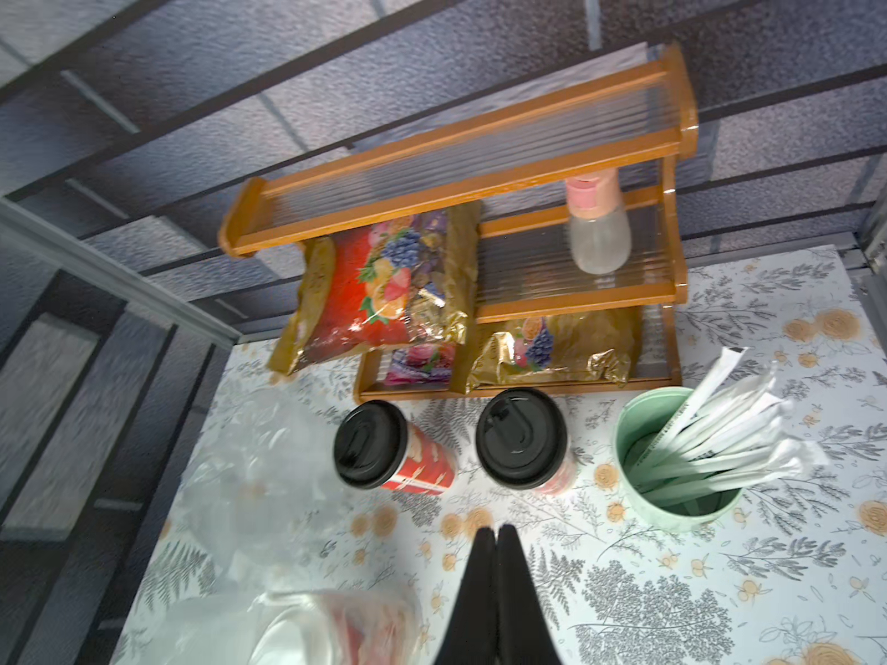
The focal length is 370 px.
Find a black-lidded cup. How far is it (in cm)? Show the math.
Position in the image: (521, 433)
Edge pixels: (477, 454), (567, 433)
Size in the image = sqrt((567 - 477)^2 + (454 - 433)^2) = 92 px
Physical size ≈ 8.4 cm
Depth = focal length * physical size / size in the image = 370 * 8.4 / 92 = 33.8 cm
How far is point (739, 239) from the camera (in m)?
0.544
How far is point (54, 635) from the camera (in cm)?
57.2
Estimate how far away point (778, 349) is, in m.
0.465
